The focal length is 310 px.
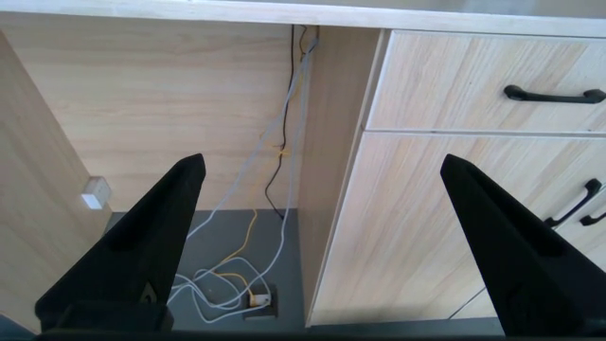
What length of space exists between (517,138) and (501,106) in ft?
0.246

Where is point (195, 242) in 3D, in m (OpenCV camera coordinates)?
(-0.440, 0.236, 1.230)

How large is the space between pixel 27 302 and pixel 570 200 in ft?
4.305

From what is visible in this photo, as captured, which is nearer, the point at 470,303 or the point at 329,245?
the point at 329,245

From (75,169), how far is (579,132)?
4.221ft

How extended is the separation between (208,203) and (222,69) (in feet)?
1.977

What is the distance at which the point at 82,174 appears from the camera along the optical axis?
107.0 centimetres

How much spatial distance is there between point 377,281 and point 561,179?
428 millimetres

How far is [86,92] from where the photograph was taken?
35.24 inches

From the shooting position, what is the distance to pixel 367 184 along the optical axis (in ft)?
1.640

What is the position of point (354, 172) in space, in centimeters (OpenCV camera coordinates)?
(6.9, -1.3, 47.7)

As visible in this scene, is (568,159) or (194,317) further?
(194,317)

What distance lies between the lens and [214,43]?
0.820 metres

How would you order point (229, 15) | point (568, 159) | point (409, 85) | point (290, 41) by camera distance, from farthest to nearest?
point (290, 41) → point (568, 159) → point (409, 85) → point (229, 15)

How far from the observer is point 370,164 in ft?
1.528

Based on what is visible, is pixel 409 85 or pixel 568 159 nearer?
pixel 409 85

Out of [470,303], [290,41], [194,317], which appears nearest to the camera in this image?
[290,41]

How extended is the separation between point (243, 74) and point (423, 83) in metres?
0.637

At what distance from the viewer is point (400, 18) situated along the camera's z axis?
1.016ft

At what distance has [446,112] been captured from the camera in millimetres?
404

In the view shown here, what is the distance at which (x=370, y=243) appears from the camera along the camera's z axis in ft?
2.088

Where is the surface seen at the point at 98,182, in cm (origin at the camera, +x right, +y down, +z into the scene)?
(-74.5, -0.1, 110.8)

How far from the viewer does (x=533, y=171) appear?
1.656ft
